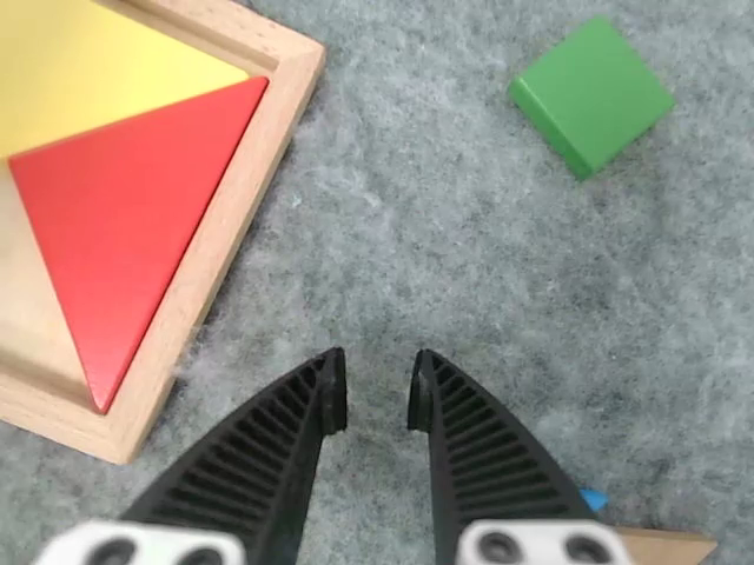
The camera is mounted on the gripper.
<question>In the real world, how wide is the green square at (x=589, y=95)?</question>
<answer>I'd put it at 3.7 cm.</answer>
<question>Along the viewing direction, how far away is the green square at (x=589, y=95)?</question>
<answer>I'd estimate 15.5 cm.</answer>
